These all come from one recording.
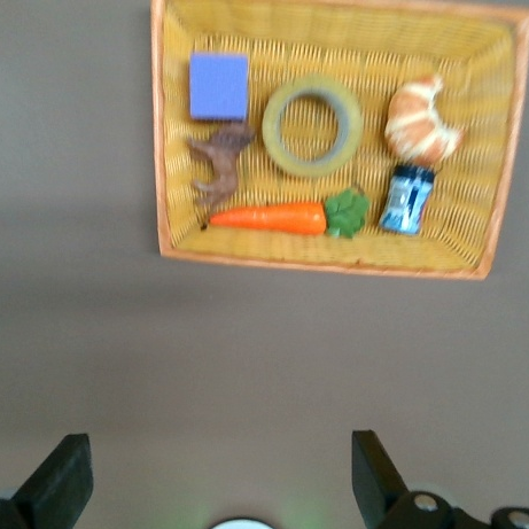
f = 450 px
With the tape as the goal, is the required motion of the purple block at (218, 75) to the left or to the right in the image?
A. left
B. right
B.
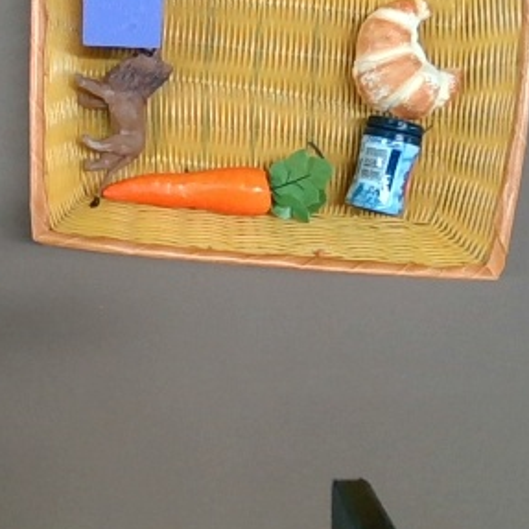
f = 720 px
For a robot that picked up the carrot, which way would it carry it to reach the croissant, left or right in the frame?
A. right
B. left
A.
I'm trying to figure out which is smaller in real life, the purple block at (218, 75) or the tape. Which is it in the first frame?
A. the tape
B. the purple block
B.
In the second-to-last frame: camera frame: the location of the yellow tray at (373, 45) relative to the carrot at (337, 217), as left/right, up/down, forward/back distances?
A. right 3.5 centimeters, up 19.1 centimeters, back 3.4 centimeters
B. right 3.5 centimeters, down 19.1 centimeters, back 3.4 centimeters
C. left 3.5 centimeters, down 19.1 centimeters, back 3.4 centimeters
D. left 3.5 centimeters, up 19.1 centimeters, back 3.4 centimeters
A.
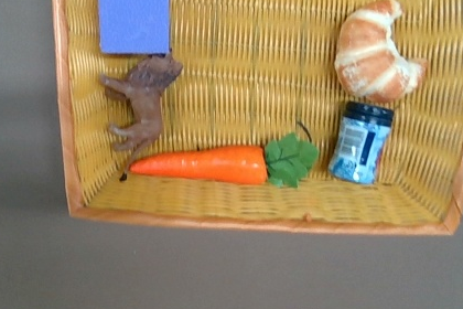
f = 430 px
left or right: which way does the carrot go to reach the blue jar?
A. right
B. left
A.
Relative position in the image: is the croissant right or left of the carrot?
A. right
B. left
A.
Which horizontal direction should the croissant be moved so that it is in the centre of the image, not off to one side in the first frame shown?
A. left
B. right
A.
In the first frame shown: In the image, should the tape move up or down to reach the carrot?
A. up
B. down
B.
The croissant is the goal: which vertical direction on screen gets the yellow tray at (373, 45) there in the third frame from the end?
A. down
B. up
A.
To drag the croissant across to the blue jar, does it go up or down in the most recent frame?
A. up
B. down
B.
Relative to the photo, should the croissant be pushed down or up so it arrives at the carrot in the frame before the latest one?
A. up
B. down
B.
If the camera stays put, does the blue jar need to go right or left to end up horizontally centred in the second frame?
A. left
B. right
A.
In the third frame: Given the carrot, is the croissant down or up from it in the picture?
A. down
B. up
B.
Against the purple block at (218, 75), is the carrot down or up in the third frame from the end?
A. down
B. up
A.
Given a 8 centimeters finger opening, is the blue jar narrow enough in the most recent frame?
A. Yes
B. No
A.
